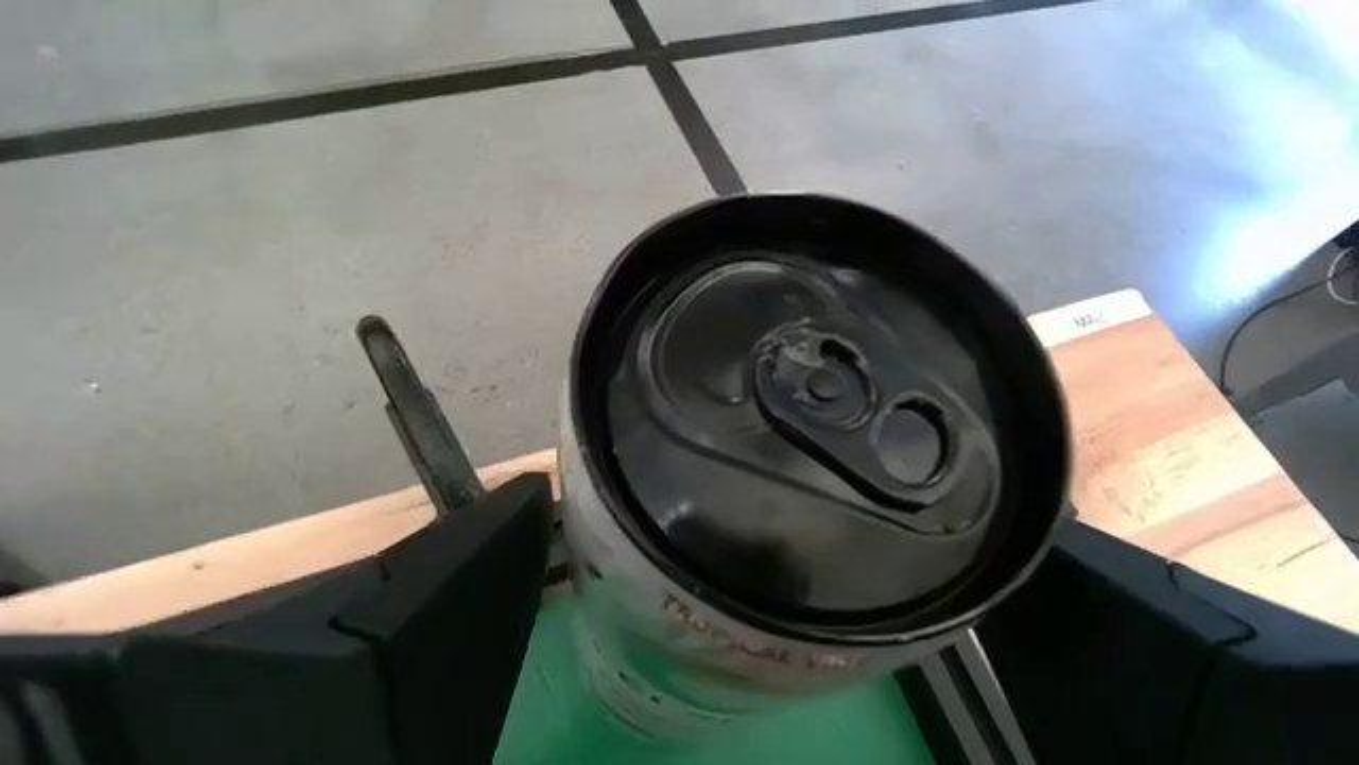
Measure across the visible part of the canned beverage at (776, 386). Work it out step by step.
Actual size ~ 6.1 cm
Edges: (716, 201), (870, 676)
Apparent size = sqrt((870 - 716)**2 + (676 - 201)**2) = 499 px
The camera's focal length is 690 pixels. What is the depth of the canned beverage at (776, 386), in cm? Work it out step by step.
Distance from the camera = focal length * actual size / apparent size = 690 * 6.1 / 499 = 8.4 cm
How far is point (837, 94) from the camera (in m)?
1.471
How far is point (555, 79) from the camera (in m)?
1.410
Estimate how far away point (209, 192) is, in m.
1.188
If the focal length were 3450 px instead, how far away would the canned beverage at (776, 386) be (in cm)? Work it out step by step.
Distance from the camera = focal length * actual size / apparent size = 3450 * 6.1 / 499 = 42.2 cm
